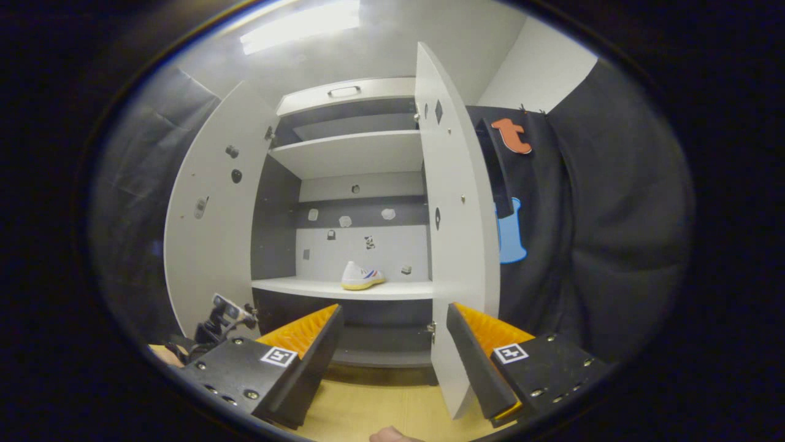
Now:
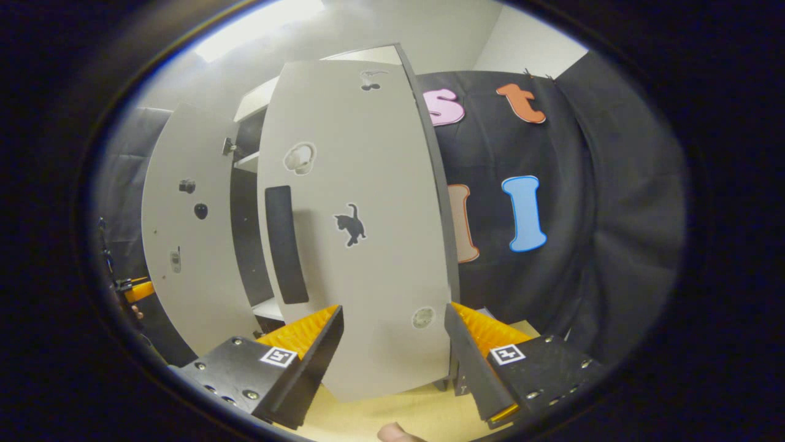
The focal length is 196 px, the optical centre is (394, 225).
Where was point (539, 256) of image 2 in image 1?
[520, 269]
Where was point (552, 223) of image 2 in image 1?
[532, 239]
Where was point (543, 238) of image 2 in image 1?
[524, 253]
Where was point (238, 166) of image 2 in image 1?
[272, 152]
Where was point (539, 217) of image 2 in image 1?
[520, 233]
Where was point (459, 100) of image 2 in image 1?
hidden
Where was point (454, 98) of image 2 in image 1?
hidden
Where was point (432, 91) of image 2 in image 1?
hidden
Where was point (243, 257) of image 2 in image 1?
[256, 231]
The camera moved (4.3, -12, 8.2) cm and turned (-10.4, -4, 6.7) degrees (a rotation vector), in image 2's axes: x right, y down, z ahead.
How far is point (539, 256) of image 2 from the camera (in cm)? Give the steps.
Same point in image 1: (520, 269)
Lens distortion: too large to triangulate
Depth by eye ≈ 60.2 cm
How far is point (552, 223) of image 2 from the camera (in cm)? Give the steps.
Same point in image 1: (532, 239)
Lens distortion: too large to triangulate
Depth by eye ≈ 58.0 cm
